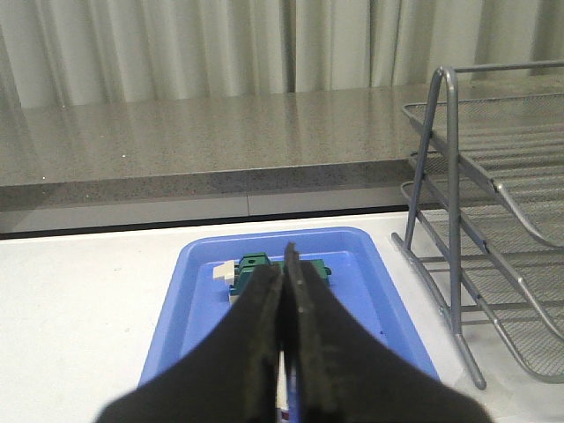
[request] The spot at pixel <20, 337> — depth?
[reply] 50.4 cm
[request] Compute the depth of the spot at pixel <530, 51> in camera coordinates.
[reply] 126.7 cm
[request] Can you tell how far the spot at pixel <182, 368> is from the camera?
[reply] 6.7 cm
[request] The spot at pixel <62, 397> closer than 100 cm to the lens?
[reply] yes
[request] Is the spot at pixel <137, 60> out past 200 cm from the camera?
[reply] no
